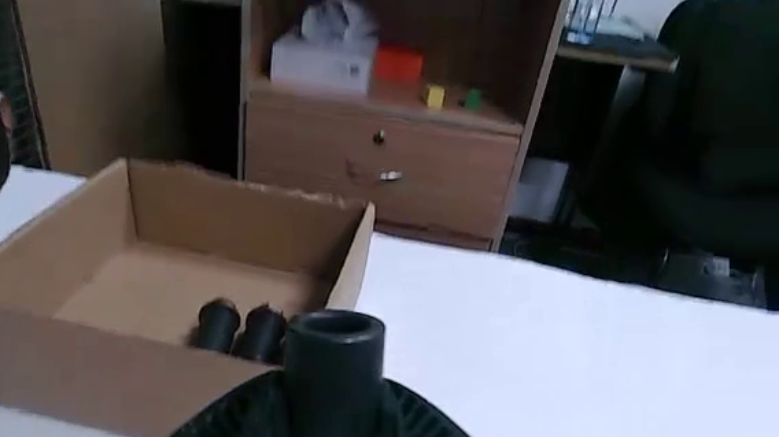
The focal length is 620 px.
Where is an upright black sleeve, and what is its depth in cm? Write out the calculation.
Position in the image: (333, 385)
Edge pixels: (289, 411), (383, 412)
Size in pixels = √((383 − 289)² + (412 − 411)²) = 94 px
Physical size ≈ 1.9 cm
Depth = focal length × physical size ÷ size in pixels = 620 × 1.9 ÷ 94 = 12.5 cm
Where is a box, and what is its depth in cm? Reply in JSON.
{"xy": [107, 362], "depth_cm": 24.2}
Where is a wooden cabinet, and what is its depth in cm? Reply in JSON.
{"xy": [381, 150], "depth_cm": 114.4}
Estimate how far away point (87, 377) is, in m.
0.248
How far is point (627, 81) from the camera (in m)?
1.658
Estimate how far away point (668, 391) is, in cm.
33.9
